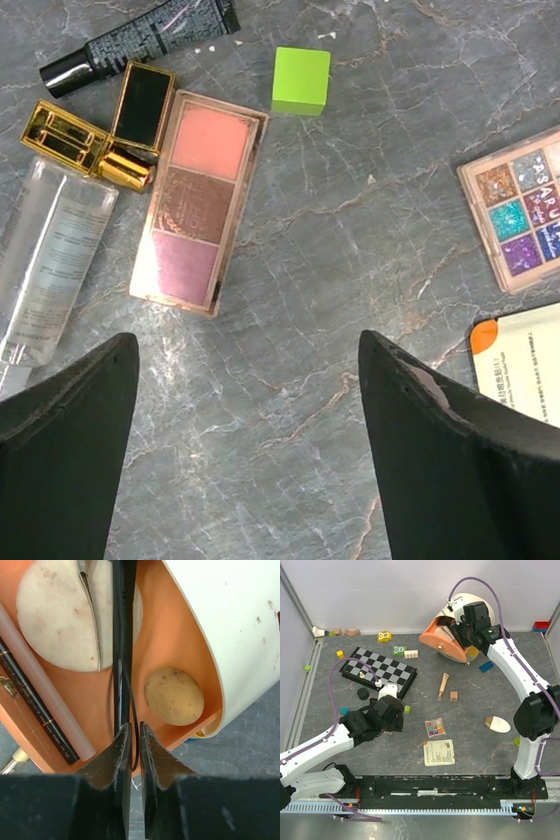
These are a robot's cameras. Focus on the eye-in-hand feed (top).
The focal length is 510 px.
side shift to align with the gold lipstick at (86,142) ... 8 cm left
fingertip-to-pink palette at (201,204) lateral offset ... 2 cm left
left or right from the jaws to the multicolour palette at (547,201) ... right
